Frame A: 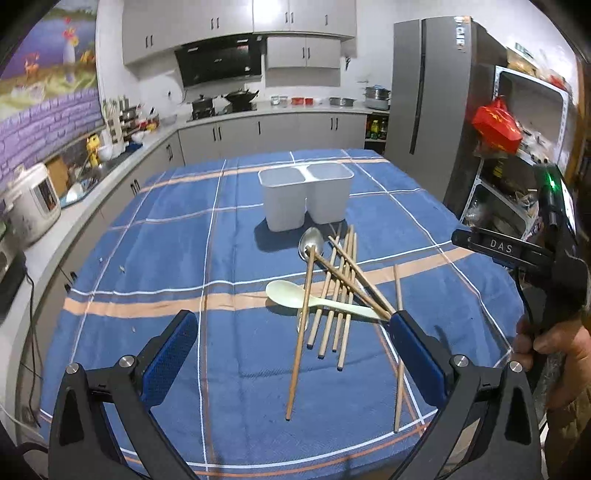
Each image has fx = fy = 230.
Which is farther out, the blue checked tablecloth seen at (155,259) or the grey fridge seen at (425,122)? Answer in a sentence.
Ranking the blue checked tablecloth seen at (155,259) and the grey fridge seen at (425,122) by depth, the farther comes out as the grey fridge.
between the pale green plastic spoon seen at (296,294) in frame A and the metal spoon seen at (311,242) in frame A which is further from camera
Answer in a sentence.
Of the pale green plastic spoon seen at (296,294) in frame A and the metal spoon seen at (311,242) in frame A, the one with the larger depth is the metal spoon.
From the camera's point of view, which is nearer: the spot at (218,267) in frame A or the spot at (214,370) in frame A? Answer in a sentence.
Between the spot at (218,267) in frame A and the spot at (214,370) in frame A, the one that comes first in depth is the spot at (214,370) in frame A.
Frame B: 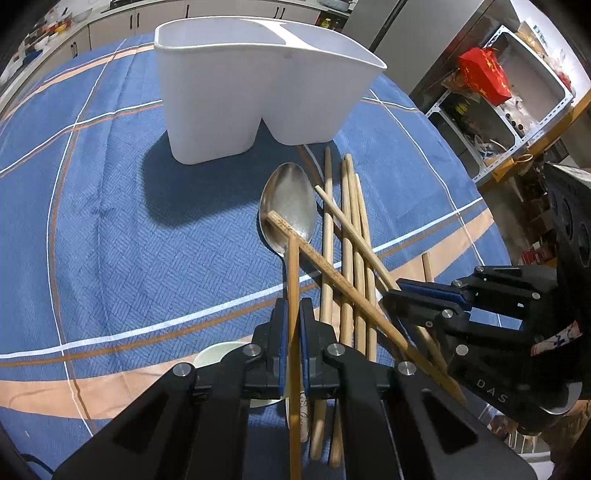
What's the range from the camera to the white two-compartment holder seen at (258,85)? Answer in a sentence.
From the look of it, the white two-compartment holder seen at (258,85) is 4 in from the camera.
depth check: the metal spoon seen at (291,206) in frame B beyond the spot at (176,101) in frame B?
yes
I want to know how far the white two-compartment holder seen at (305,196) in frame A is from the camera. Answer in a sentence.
From the lens, the white two-compartment holder seen at (305,196) in frame A is about 14 in away.
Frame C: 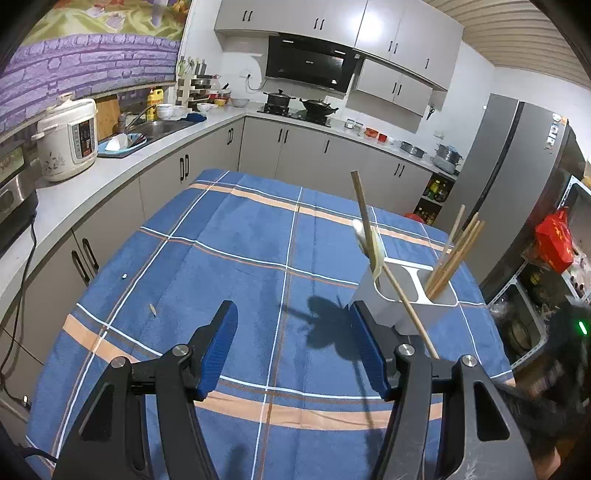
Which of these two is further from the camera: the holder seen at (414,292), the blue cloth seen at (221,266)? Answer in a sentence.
Of the holder seen at (414,292) and the blue cloth seen at (221,266), the one farther from the camera is the blue cloth.
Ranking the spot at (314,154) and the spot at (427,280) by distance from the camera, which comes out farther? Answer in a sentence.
In this photo, of the spot at (314,154) and the spot at (427,280), the more distant one is the spot at (314,154).
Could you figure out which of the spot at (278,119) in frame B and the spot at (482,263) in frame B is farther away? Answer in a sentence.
Of the spot at (278,119) in frame B and the spot at (482,263) in frame B, the one farther from the camera is the spot at (482,263) in frame B.
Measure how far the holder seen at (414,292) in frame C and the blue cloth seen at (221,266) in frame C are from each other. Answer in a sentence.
Measured in 3D, the distance from the holder seen at (414,292) in frame C to the blue cloth seen at (221,266) in frame C is 11 in.
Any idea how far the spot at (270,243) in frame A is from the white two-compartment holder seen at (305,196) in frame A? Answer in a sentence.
As the crow flies, the spot at (270,243) in frame A to the white two-compartment holder seen at (305,196) in frame A is 4 in.
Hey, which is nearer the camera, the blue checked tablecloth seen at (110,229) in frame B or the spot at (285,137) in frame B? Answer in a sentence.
Between the blue checked tablecloth seen at (110,229) in frame B and the spot at (285,137) in frame B, the one that comes first in depth is the blue checked tablecloth seen at (110,229) in frame B.
